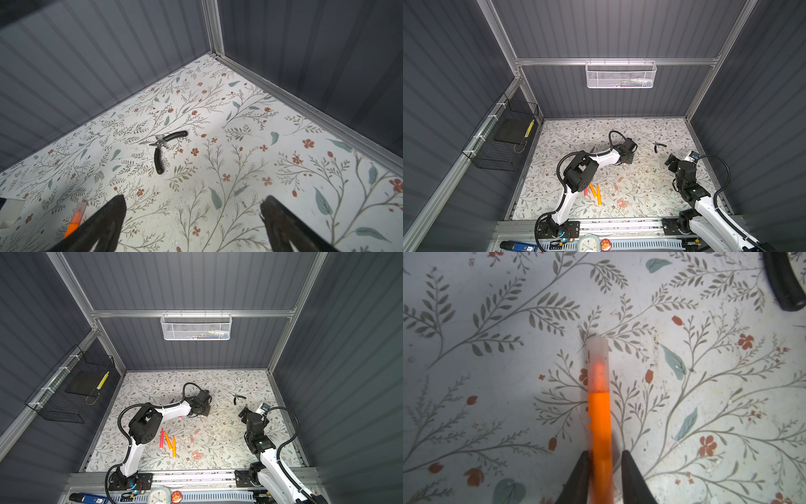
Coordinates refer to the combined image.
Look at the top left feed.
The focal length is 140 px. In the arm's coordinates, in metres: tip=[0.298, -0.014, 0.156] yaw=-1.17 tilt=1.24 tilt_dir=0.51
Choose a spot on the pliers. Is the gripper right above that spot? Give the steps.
Pliers: at (158, 159)
Going straight down, the gripper lands at: (224, 235)
Gap right in the image ≈ -0.116 m
Gap up in the image ≈ 0.123 m
Image right, in the arm's axes = (cos(yaw), sin(yaw)) = (cos(-1.17), sin(-1.17)) = (0.390, -0.921)
Image up, in the arm's axes = (-sin(yaw), cos(yaw)) = (0.921, 0.390)
Move = gap right × image right + gap up × image up = -0.116 × (0.390, -0.921) + 0.123 × (0.921, 0.390) = (0.068, 0.155) m
Goal = tip + move = (0.298, -0.014) + (0.068, 0.155) = (0.366, 0.141) m
Length of the move = √(0.068² + 0.155²) = 0.169 m
Lined up (within 0.02 m)? 0.169 ≥ 0.02, so no
